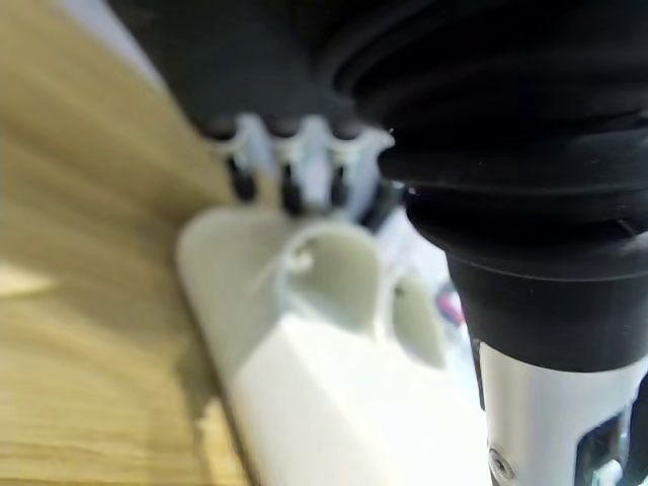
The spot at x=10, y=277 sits 13.0 cm from the camera.
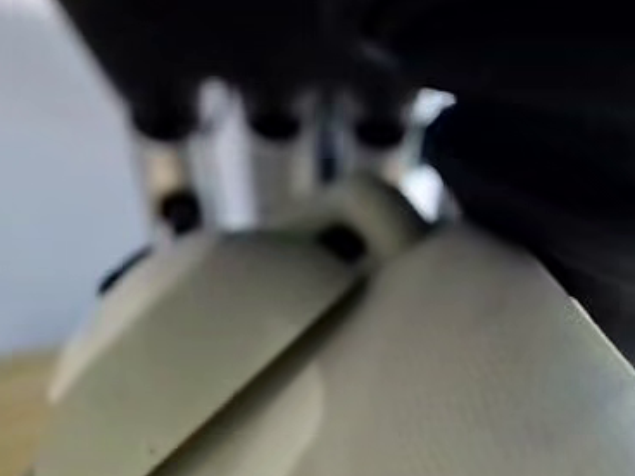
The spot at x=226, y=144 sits 11.7 cm from the camera.
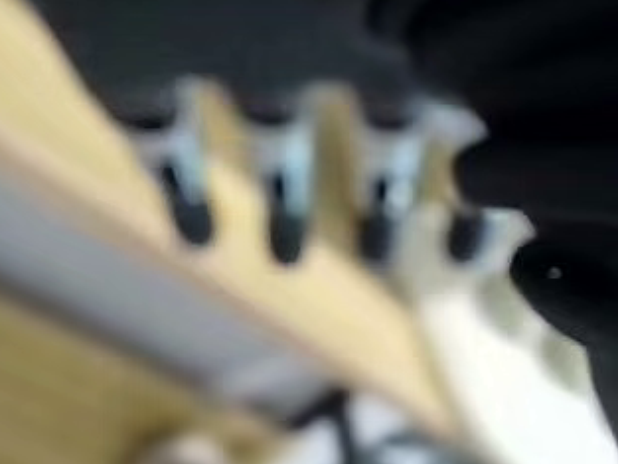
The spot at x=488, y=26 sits 6.8 cm from the camera.
